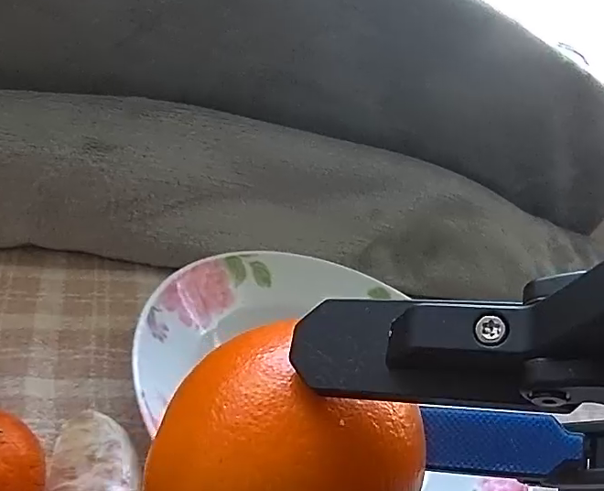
closest to cam between the spot at pixel (164,471) and the spot at pixel (54,235)?
(a) the spot at pixel (54,235) (b) the spot at pixel (164,471)
Answer:
b
Work out how far the spot at pixel (41,56) is from the camera's viewpoint.
(a) 15.4 cm (b) 43.5 cm (c) 25.9 cm
Answer:
c
what is distance of the spot at pixel (205,76) to the camera
(a) 29.9 cm (b) 16.1 cm
Answer:
a
Is the distance from the camera to the spot at pixel (441,113) smaller than the distance from the camera to the spot at pixel (209,60)?
(a) No (b) Yes
Answer:
a
the depth at the spot at pixel (483,282)?
(a) 22.8 cm (b) 13.5 cm (c) 38.4 cm
Answer:
c
